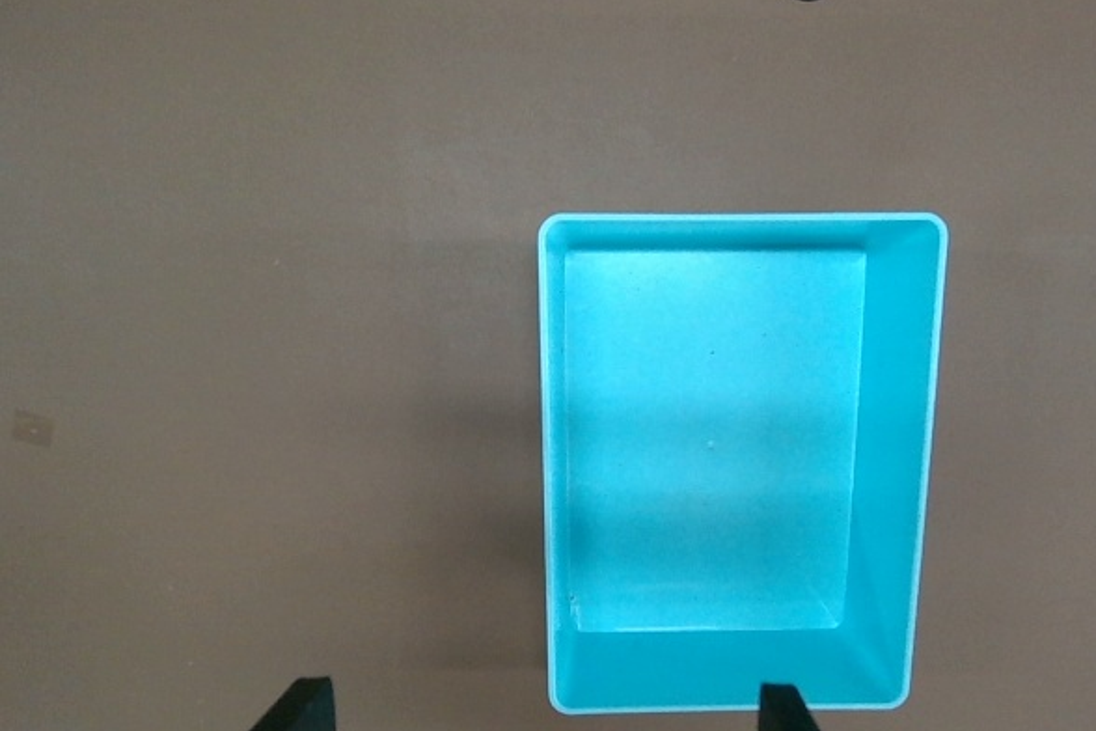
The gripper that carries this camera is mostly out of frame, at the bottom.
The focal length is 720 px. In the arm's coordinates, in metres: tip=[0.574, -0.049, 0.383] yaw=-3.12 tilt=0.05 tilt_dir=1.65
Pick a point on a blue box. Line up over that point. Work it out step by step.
Blue box: at (739, 362)
Where the gripper would land: (580, 435)
Error right in the image: about 0.120 m
Error up in the image: about 0.052 m
Image right, in the arm's axes = (cos(yaw), sin(yaw)) = (cos(-3.12), sin(-3.12)) = (-1.000, -0.022)
Image up, in the arm's axes = (-sin(yaw), cos(yaw)) = (0.022, -1.000)
Move = error right * image right + error up * image up = 0.120 * (-1.000, -0.022) + 0.052 * (0.022, -1.000) = (-0.119, -0.055) m
Target = tip + move = (0.574, -0.049) + (-0.119, -0.055) = (0.455, -0.104) m
Length of the move = sqrt((-0.119)^2 + (-0.055)^2) = 0.131 m
Already lined up (within 0.02 m)? 0.131 >= 0.02, so no
